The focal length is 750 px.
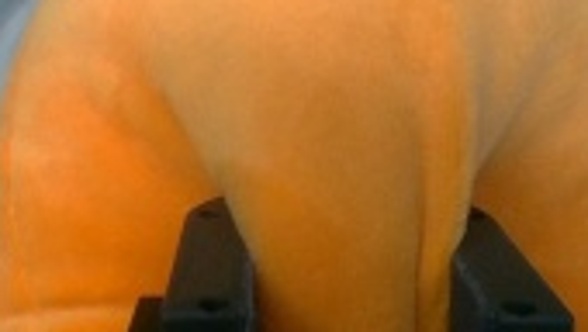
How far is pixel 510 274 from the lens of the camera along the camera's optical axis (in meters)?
0.083

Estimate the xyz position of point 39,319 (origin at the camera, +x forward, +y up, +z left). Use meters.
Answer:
(0.106, -0.022, 0.037)

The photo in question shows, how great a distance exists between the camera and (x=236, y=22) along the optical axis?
3.62 inches

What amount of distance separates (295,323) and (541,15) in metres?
0.054

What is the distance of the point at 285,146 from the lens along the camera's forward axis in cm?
8.8

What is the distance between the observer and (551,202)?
11.6 centimetres

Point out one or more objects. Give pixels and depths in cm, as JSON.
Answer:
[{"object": "plush toy", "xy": [340, 70], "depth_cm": 8.9}]

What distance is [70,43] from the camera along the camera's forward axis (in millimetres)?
103

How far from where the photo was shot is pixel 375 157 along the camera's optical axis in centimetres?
8.8

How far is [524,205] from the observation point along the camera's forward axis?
0.115m

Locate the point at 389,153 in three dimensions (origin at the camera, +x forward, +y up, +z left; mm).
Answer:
(89, 1, -11)

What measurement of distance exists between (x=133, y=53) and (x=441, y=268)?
47 mm

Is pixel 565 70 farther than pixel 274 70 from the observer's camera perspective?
Yes

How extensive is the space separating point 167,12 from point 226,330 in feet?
0.142

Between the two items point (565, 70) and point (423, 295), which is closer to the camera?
point (423, 295)

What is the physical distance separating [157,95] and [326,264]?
0.105ft

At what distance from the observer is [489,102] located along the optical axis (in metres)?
0.098
